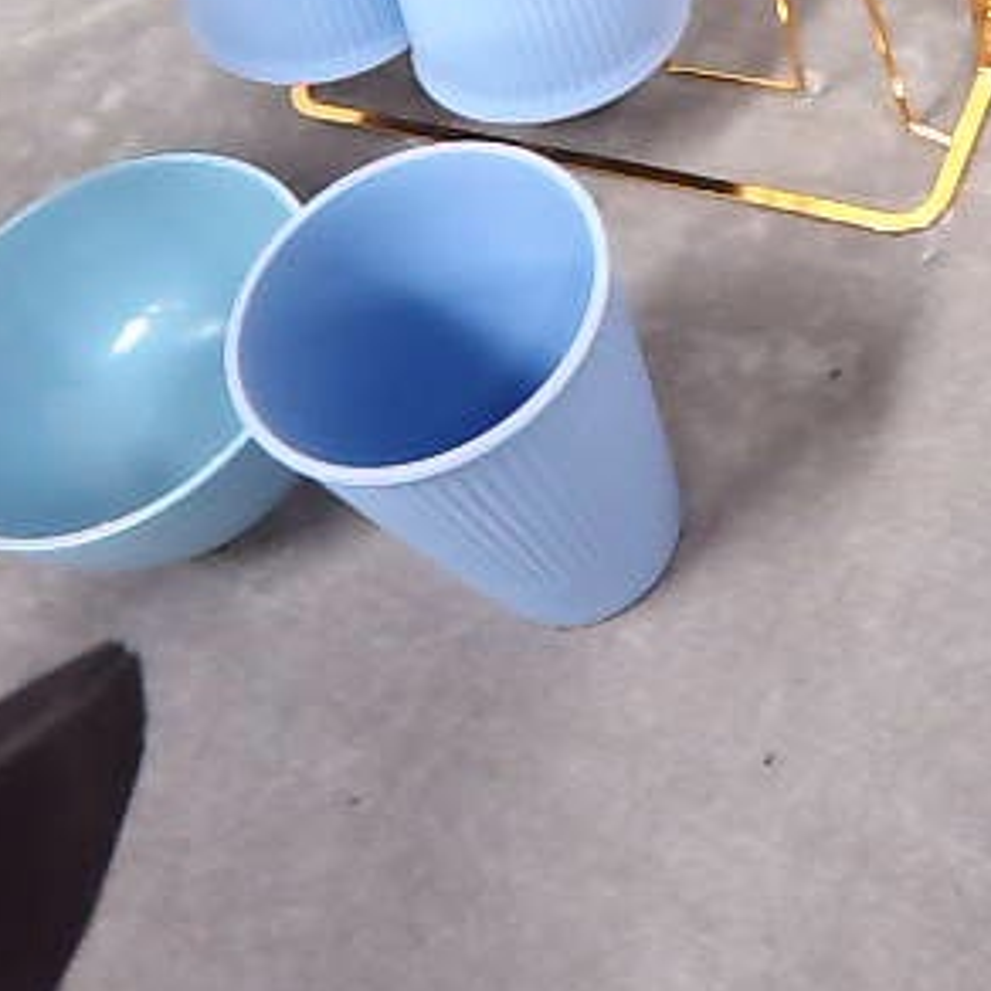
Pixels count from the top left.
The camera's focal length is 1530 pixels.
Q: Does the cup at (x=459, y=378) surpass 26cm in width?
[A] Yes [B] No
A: [B] No
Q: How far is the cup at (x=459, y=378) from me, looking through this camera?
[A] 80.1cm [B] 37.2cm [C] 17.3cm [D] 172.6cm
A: [B] 37.2cm
